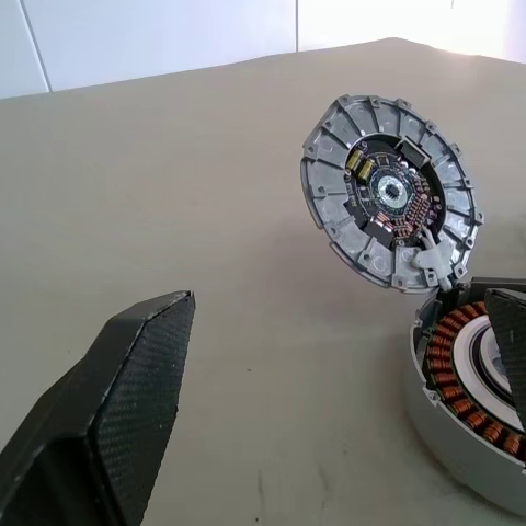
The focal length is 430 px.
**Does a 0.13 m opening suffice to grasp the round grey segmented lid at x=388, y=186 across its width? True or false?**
True

